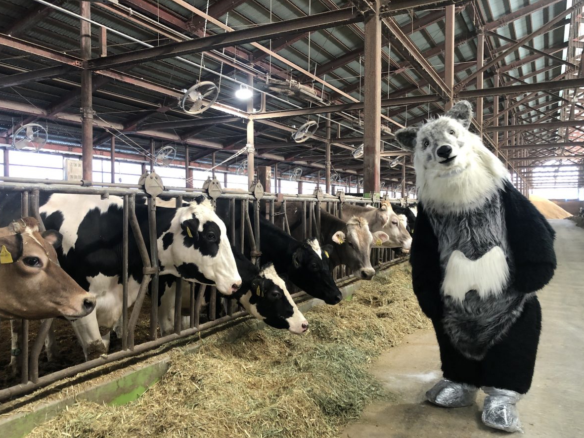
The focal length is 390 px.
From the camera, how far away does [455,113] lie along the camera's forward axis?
2.46m

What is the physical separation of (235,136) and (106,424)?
14511mm

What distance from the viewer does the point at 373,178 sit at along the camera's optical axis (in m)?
5.74

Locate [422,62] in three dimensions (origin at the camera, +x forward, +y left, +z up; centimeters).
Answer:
(686, -232, 279)

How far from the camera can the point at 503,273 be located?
2122 mm

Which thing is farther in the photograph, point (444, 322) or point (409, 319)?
point (409, 319)

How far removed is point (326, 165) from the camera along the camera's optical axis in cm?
1442

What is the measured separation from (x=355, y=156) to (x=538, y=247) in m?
10.7

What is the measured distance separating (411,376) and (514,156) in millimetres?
33605

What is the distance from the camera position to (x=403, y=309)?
15.5 feet

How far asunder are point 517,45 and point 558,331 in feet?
33.2

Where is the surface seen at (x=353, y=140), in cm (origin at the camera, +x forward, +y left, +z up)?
(1434, -230, 291)

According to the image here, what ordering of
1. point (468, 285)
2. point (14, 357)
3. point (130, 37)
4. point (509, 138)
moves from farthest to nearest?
point (509, 138) → point (130, 37) → point (14, 357) → point (468, 285)

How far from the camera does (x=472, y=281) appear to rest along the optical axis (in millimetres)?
2121

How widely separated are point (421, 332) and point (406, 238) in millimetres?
2185

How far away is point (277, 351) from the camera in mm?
3240

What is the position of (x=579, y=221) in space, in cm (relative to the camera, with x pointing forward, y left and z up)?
(2124, -1588, -12)

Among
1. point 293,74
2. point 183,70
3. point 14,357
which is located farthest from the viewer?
point 293,74

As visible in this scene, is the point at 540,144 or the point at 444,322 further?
the point at 540,144

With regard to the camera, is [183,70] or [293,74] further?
[293,74]

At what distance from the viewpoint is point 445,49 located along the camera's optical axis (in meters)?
9.07

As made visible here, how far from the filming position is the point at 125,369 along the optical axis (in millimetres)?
2577

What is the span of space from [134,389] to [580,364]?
3.63m
